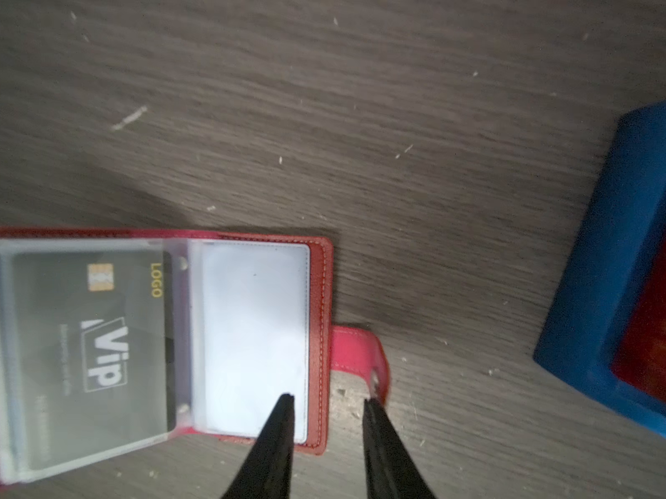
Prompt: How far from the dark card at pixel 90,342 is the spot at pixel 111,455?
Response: 1.8 inches

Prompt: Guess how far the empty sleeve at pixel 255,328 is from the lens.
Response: 5.4 inches

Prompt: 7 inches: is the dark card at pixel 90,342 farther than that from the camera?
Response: No

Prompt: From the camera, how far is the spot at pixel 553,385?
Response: 4.9 inches

